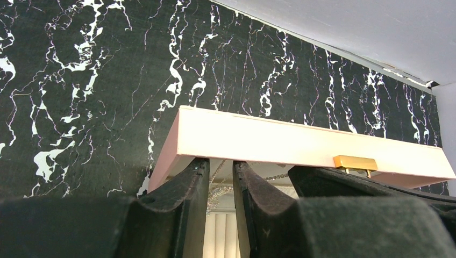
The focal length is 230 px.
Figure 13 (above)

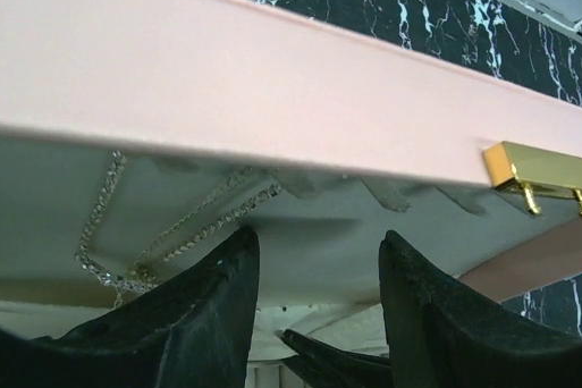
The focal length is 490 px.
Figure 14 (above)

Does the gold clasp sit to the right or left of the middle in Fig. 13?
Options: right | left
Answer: right
